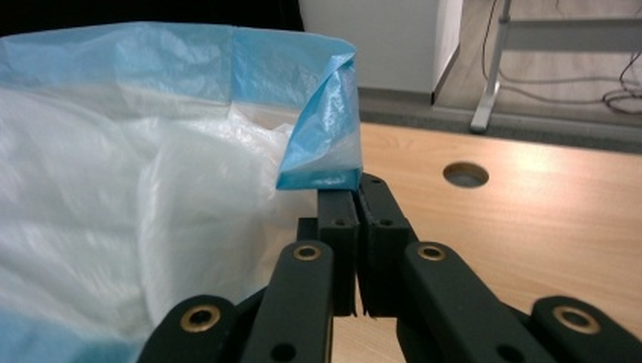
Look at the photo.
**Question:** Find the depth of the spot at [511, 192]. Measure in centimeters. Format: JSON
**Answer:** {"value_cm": 34.9}

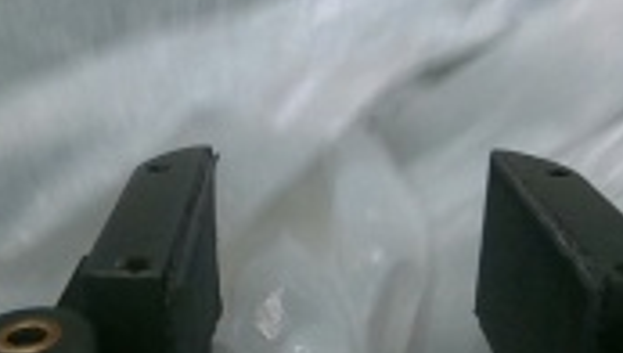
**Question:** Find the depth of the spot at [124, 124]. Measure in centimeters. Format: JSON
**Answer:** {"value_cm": 33.0}

